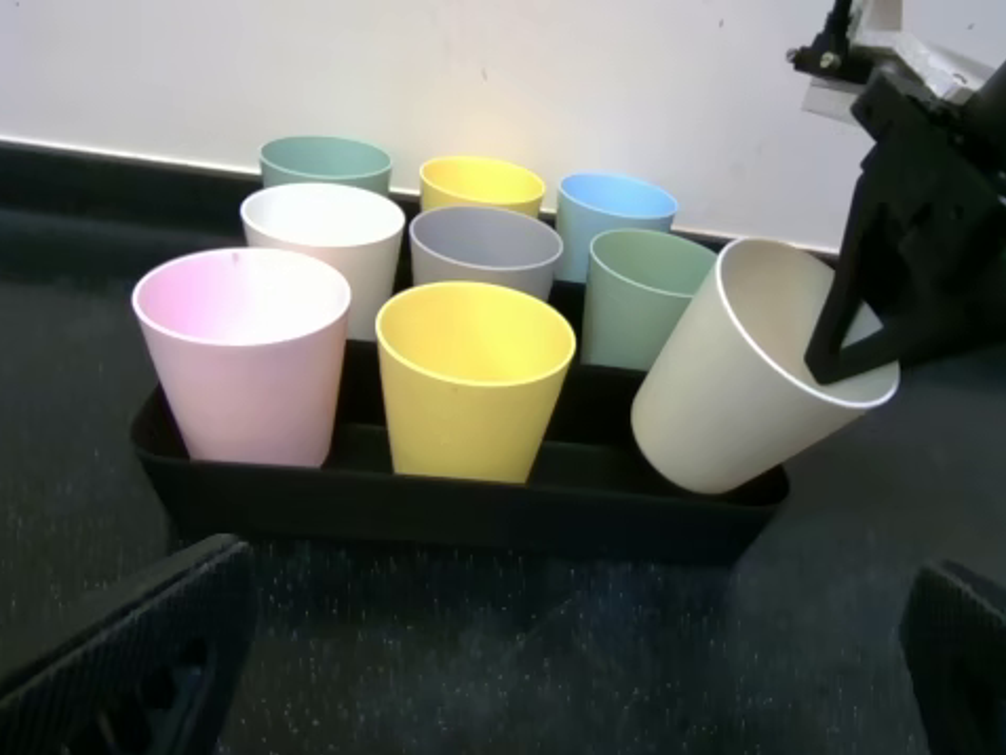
Q1. the yellow cup at pixel x=477, y=340, width
A1. From the image, the width of the yellow cup at pixel x=477, y=340 is estimated at 2.5 inches.

Q2. I want the one farther from the camera, the yellow cup at pixel x=477, y=340 or the white cup at pixel x=734, y=408.
A2. Of the two, the yellow cup at pixel x=477, y=340 and the white cup at pixel x=734, y=408, the farther is the yellow cup.

Q3. What depth would a depth sensor at the camera report for the tray at pixel x=597, y=507?
A3. The distance between the lens and the tray at pixel x=597, y=507 is 10.9 inches.

Q4. If you stretched a string from the pink cup at pixel x=243, y=306 straight to the yellow cup at pixel x=477, y=340, how long would it be?
A4. The distance separating the pink cup at pixel x=243, y=306 and the yellow cup at pixel x=477, y=340 is roughly 3.9 inches.

